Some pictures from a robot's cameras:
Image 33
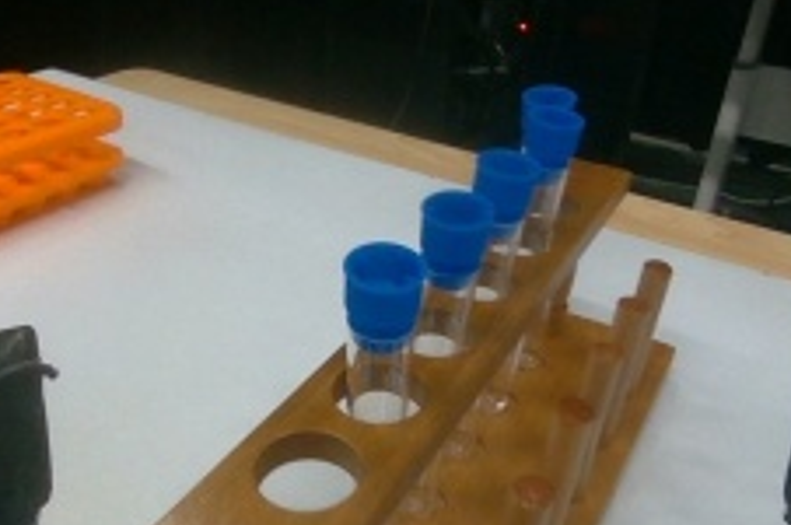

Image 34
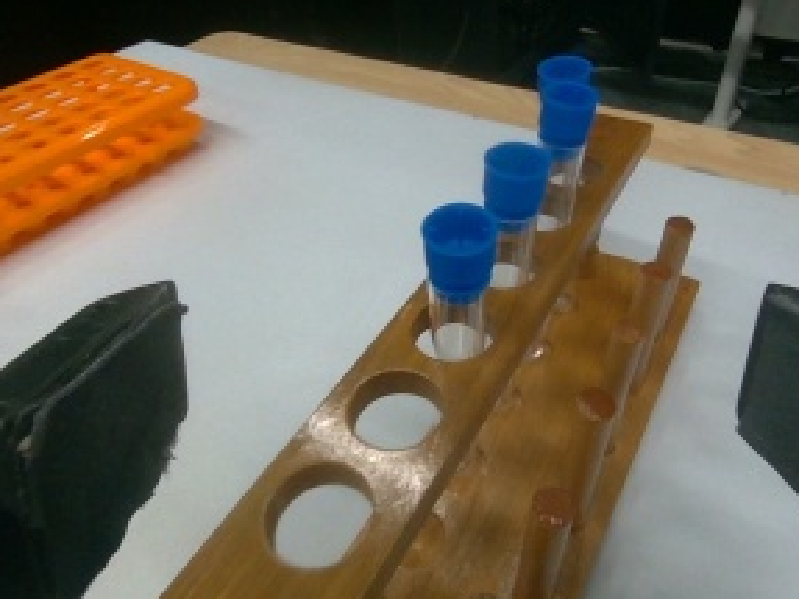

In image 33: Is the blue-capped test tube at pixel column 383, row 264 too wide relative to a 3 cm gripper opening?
no
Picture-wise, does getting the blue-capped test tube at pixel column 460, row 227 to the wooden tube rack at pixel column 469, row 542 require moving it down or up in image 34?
down
